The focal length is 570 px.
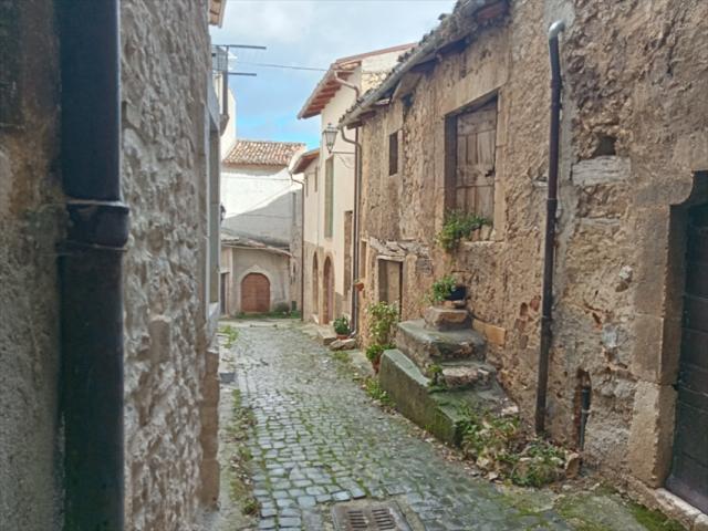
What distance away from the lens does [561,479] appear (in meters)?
4.27

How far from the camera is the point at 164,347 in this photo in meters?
2.41

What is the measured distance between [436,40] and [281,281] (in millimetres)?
19957

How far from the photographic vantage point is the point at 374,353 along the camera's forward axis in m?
9.51

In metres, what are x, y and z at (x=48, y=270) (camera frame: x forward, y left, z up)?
(1.33, 0.71, -0.01)

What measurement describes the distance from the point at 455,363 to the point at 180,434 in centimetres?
378

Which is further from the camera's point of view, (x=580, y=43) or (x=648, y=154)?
(x=580, y=43)

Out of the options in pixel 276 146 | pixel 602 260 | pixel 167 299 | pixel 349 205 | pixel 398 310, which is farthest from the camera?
pixel 276 146

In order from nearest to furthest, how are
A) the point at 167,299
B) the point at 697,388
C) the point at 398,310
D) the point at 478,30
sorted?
the point at 167,299
the point at 697,388
the point at 478,30
the point at 398,310

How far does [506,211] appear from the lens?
5.75 meters

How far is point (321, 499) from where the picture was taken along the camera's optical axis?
4.20 metres

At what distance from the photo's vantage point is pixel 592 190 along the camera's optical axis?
4.36m

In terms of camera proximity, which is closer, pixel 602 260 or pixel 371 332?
pixel 602 260

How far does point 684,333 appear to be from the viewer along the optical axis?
11.9 feet

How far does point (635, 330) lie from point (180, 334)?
295 cm

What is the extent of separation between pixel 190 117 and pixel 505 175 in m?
3.59

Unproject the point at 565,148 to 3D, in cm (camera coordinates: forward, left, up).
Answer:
(466, -173, 95)

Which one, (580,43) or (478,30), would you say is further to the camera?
(478,30)

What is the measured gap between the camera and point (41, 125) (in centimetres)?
130

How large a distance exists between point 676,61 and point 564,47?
130 centimetres

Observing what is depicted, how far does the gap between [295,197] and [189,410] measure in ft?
74.9

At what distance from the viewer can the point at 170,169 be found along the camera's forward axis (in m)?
2.53

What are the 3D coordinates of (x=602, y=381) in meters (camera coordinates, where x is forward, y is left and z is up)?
(4.25, -1.85, -0.86)
